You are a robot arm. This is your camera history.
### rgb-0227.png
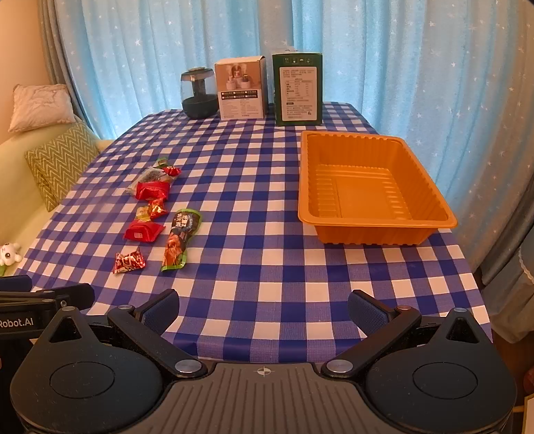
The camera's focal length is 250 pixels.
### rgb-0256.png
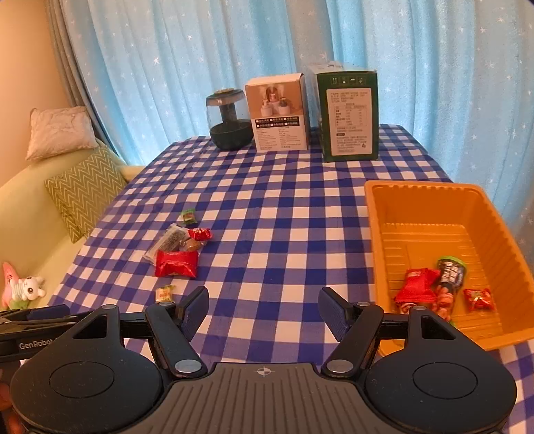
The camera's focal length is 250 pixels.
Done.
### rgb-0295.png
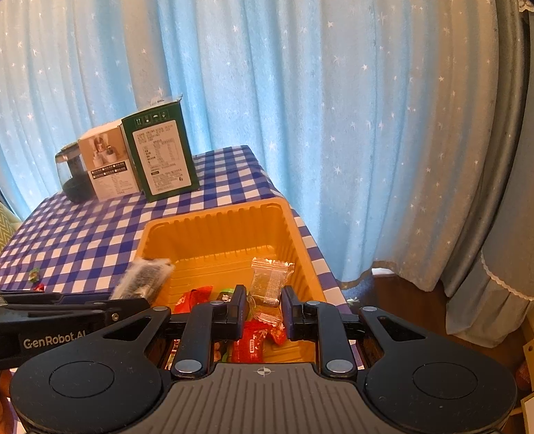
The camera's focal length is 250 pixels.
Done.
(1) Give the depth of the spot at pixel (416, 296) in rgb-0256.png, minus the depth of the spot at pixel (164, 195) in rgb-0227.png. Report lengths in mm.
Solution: -204 mm.
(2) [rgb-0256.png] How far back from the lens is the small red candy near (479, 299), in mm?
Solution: 229 mm.
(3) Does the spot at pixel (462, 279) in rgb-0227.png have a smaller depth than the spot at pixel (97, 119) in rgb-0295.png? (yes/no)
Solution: Yes.
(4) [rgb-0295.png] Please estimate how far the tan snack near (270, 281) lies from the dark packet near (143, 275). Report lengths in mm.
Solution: 109 mm.
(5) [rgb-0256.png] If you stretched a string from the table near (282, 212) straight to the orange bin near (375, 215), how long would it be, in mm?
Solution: 181 mm.
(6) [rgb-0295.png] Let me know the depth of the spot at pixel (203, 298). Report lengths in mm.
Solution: 305 mm.
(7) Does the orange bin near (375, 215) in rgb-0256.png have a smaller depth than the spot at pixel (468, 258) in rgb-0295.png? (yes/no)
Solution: Yes.
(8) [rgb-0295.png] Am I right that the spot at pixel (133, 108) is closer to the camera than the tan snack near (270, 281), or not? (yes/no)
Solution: No.
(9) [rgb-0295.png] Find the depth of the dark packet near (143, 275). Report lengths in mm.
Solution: 189 mm.
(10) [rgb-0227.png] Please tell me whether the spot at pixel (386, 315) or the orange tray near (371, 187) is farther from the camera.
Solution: The orange tray near (371, 187).
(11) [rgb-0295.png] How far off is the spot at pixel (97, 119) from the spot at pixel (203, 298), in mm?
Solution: 859 mm.
